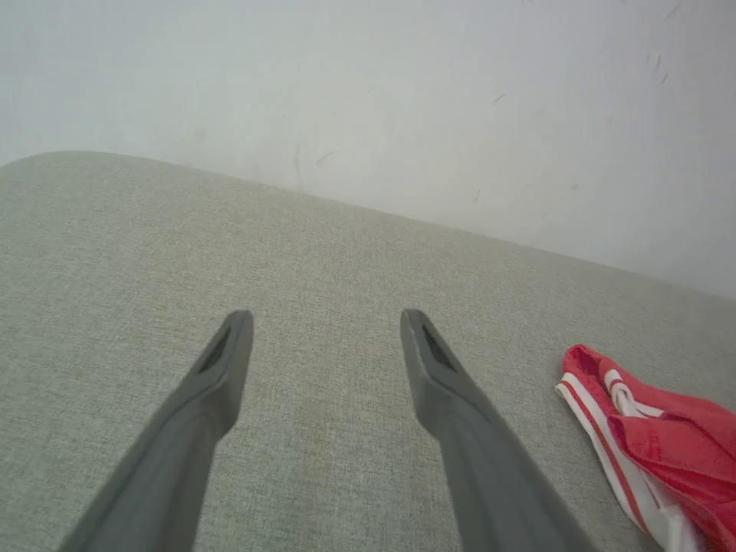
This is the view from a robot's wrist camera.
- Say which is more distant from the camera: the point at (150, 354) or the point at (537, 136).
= point at (537, 136)
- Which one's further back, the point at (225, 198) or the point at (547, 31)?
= point at (547, 31)
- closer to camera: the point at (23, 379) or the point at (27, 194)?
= point at (23, 379)
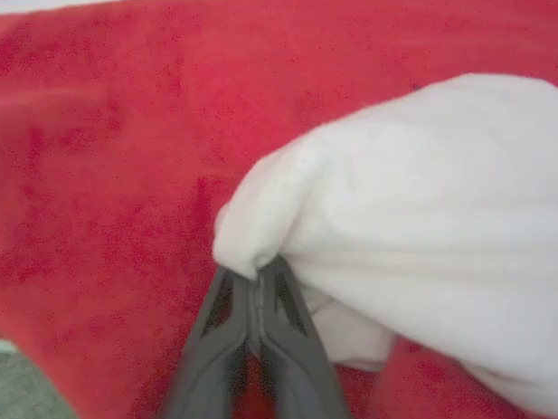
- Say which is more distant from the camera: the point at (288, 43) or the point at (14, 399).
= point at (288, 43)
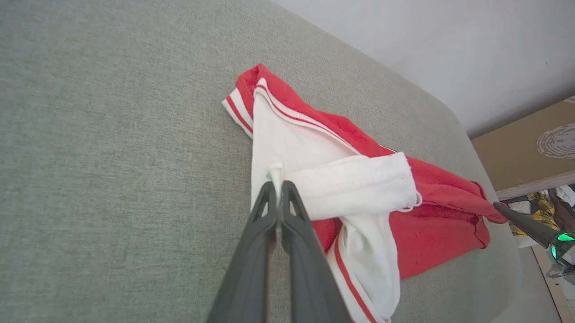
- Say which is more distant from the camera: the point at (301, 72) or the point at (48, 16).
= point at (301, 72)
